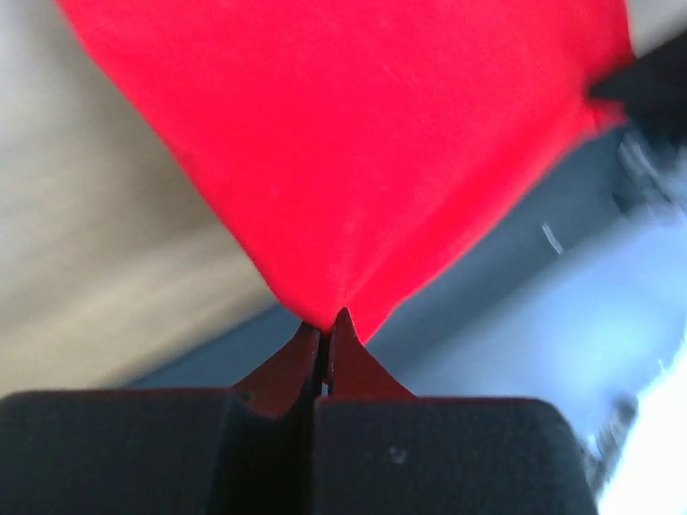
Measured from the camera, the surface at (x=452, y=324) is 32 centimeters away.
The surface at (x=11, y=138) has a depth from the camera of 14 centimeters.
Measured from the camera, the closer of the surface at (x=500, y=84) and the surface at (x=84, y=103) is the surface at (x=84, y=103).
